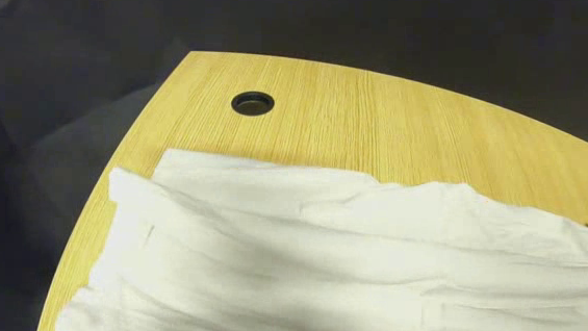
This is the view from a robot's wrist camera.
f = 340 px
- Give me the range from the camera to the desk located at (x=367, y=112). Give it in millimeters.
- roughly 379 millimeters
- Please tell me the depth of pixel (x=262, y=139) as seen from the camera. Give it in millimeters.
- roughly 334 millimeters
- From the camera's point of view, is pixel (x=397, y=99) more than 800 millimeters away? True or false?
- false
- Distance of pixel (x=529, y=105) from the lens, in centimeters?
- roughly 42.3 centimeters
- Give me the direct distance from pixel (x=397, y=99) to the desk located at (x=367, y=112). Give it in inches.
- roughly 2.3 inches
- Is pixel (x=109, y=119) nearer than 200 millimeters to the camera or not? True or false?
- false
